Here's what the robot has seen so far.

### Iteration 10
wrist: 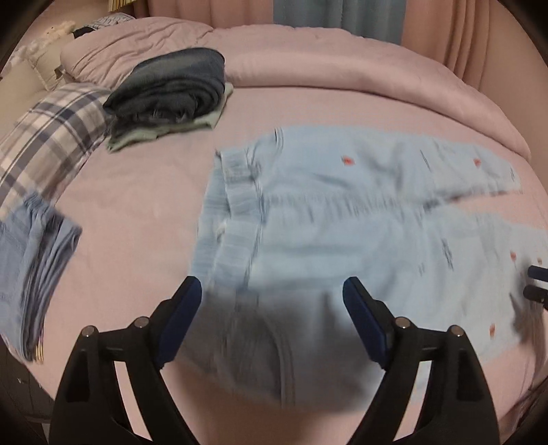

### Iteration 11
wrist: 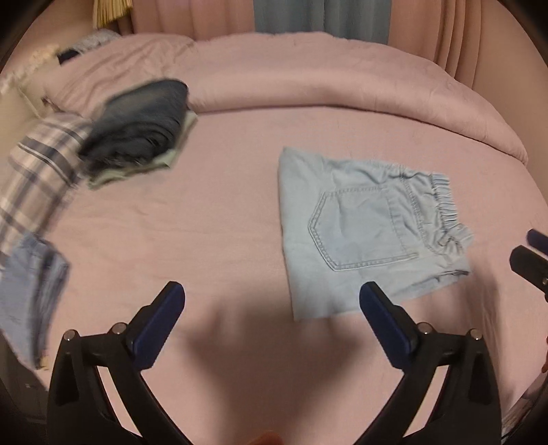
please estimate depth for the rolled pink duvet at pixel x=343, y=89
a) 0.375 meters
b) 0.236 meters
a) 0.375 meters
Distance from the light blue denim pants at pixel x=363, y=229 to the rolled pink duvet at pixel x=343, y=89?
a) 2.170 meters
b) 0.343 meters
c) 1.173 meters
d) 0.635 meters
b) 0.343 meters
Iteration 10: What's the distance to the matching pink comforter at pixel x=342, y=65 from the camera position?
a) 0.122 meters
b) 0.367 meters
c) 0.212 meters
b) 0.367 meters
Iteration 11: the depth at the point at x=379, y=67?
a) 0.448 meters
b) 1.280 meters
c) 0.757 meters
a) 0.448 meters
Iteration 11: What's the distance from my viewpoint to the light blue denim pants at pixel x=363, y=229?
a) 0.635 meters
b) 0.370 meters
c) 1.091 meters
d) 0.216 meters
d) 0.216 meters
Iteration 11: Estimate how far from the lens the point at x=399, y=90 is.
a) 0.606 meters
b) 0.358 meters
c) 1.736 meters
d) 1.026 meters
b) 0.358 meters
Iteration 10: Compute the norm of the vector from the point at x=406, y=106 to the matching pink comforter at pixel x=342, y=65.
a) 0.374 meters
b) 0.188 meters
b) 0.188 meters
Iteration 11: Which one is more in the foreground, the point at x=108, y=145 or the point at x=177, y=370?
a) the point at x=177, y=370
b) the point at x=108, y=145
a) the point at x=177, y=370
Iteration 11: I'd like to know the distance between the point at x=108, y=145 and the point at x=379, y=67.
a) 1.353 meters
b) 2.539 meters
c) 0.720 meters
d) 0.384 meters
c) 0.720 meters
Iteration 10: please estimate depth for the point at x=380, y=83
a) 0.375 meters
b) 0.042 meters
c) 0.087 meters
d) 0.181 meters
a) 0.375 meters
